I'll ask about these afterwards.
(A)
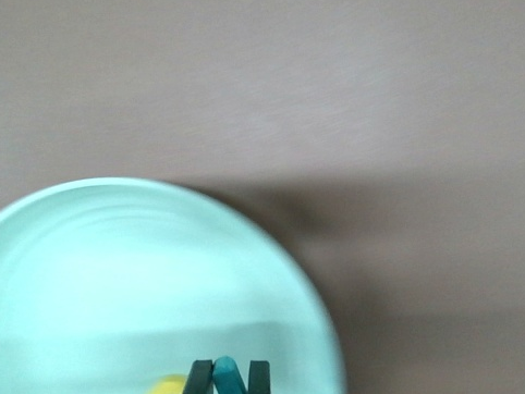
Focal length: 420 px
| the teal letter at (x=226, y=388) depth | 145 millimetres |
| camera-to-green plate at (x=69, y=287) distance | 202 millimetres |
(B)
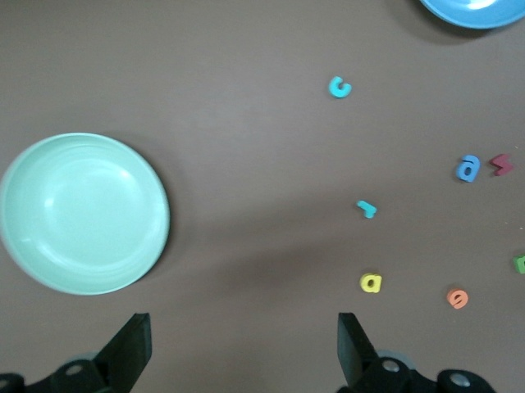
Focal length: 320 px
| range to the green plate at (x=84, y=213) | 395 millimetres |
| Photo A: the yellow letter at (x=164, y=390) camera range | 201 millimetres |
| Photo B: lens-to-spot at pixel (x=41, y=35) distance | 377 millimetres |
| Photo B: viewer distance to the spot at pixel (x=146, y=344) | 146 millimetres |
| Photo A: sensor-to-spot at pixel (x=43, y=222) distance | 190 millimetres |
